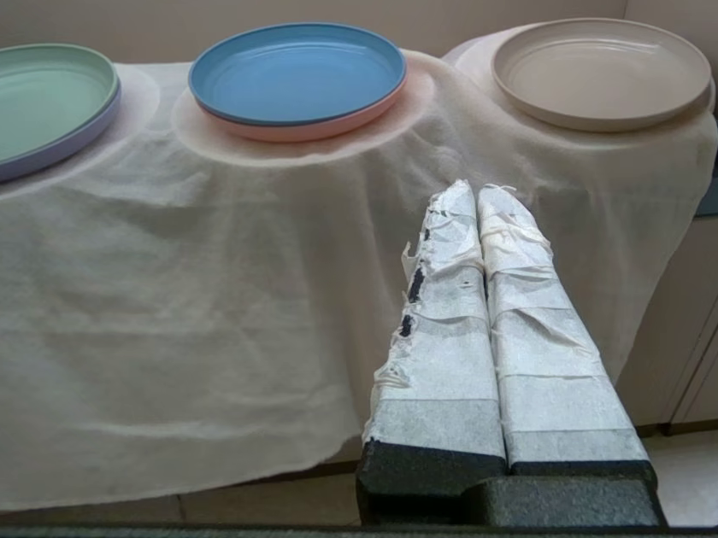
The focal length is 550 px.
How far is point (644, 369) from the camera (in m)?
0.641
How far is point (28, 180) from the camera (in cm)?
43.8
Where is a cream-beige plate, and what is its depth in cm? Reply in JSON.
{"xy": [600, 71], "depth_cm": 55.5}
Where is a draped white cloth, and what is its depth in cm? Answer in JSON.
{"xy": [138, 281], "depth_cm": 43.5}
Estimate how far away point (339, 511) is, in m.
0.719
